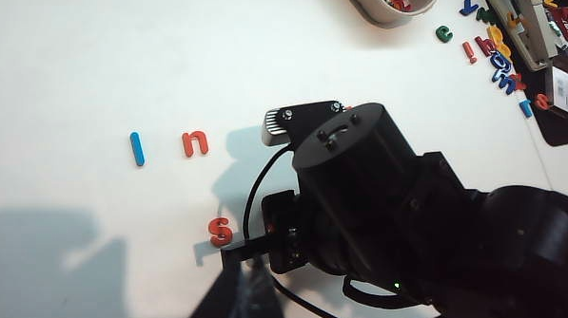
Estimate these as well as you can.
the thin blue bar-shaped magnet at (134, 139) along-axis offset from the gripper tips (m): 0.264
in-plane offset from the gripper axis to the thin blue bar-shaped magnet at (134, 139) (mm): left by 134, then down by 147
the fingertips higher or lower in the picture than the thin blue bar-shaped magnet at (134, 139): lower
